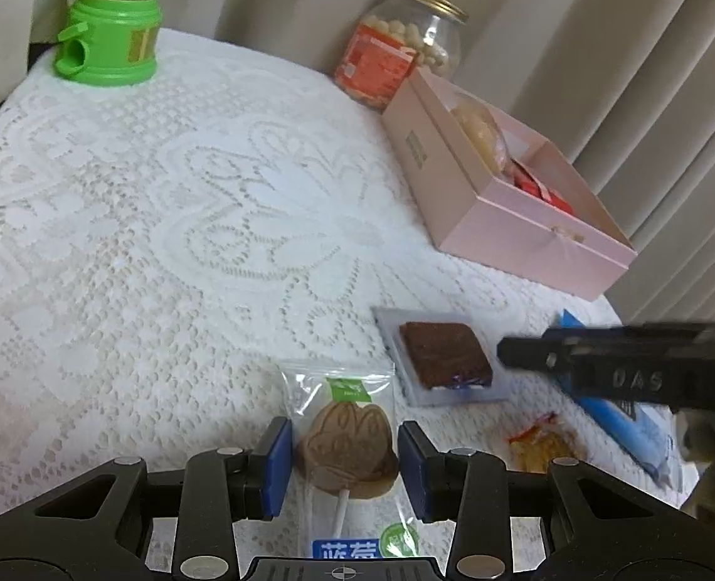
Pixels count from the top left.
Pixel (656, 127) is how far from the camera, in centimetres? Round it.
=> 55 centimetres.
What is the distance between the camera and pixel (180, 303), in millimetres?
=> 194 millimetres.
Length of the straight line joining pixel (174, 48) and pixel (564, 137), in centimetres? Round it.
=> 48 centimetres.
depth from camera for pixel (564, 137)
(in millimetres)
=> 562 millimetres.
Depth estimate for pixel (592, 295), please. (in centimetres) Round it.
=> 40 centimetres.
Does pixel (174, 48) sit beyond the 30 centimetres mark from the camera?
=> Yep.
